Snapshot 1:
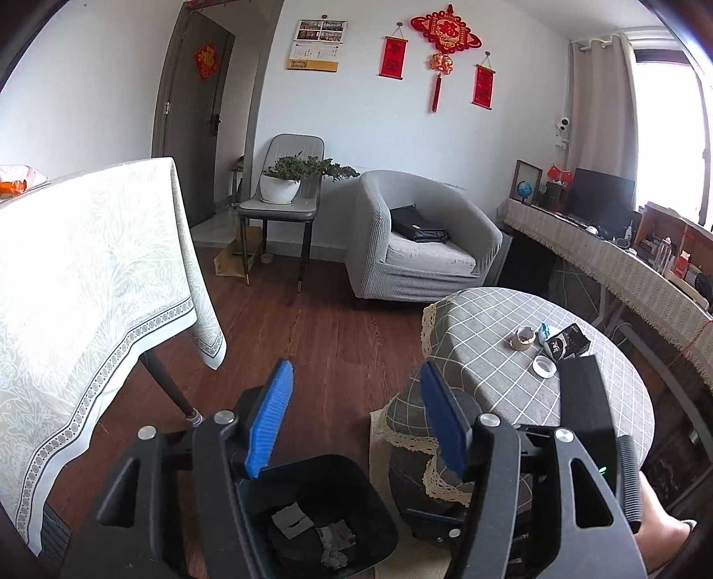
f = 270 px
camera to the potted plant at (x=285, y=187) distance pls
130.2cm
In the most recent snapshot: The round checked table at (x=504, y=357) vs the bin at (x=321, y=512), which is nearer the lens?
the round checked table
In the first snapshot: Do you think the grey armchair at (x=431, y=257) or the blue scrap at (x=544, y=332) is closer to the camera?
the blue scrap
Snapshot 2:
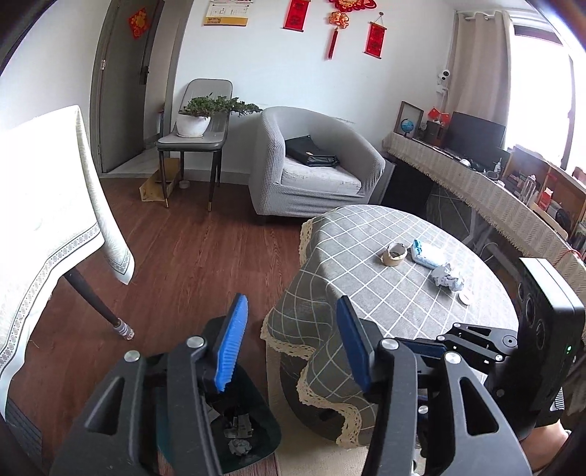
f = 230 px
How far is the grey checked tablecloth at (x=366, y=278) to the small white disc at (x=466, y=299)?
21.0cm
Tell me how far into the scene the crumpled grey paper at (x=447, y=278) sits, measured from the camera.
29.7cm
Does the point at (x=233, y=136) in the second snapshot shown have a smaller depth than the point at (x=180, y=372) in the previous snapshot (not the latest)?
no
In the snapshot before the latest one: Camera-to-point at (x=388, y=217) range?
107.2cm
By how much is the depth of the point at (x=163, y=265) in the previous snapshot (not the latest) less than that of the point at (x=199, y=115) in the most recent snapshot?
68.8cm
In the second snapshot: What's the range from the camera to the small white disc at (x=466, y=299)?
30.0cm
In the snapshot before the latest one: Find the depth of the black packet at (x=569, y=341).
33.7cm
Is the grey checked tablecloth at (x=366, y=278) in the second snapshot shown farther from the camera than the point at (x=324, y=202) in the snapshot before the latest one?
no
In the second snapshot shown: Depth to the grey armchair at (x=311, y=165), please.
125.3cm
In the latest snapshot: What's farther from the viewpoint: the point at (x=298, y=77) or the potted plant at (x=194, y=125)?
the point at (x=298, y=77)
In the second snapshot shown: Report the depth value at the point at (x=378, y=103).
144.1cm
